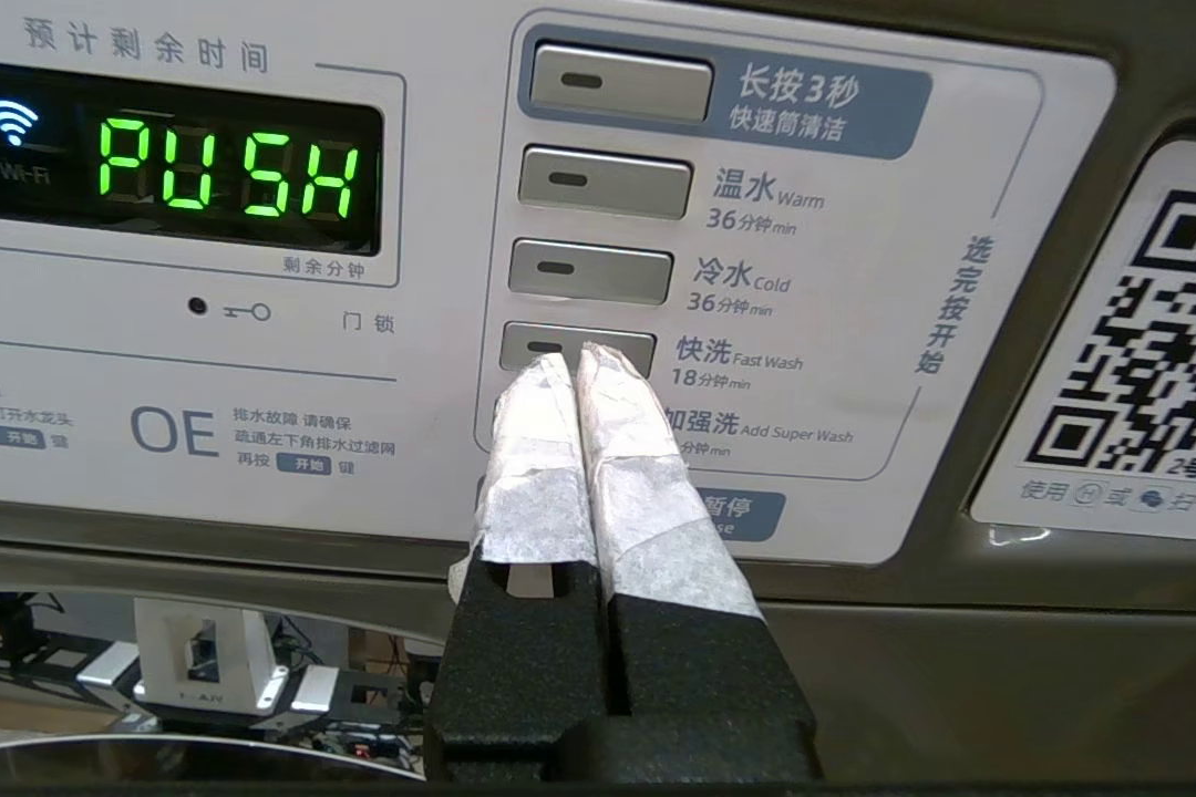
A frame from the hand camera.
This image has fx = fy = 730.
Query: Please, the length of the lowest grey button at column 597, row 180, in metres? Tell me briefly.
Result: Probably 0.029 m.
Query: Estimate depth: the display. Give it in metres. Tell me briefly.
Result: Its depth is about 0.124 m.
Query: If I drew a straight line from the lowest grey button at column 597, row 180 to the display at column 85, row 151, how long would it be, in metres? Tell me briefly.
Result: ~0.088 m
Query: Estimate the camera's range to the lowest grey button at column 597, row 180. Give it in metres. Tell me briefly.
Result: Maybe 0.127 m.
